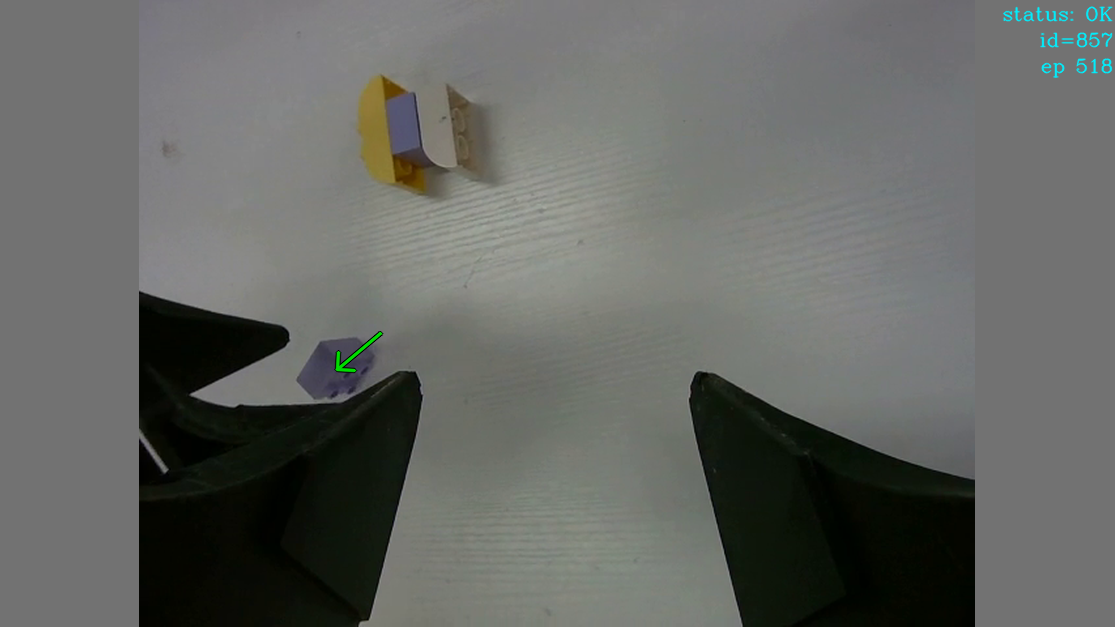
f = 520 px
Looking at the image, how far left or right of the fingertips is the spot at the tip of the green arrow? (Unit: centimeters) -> 12.7 left
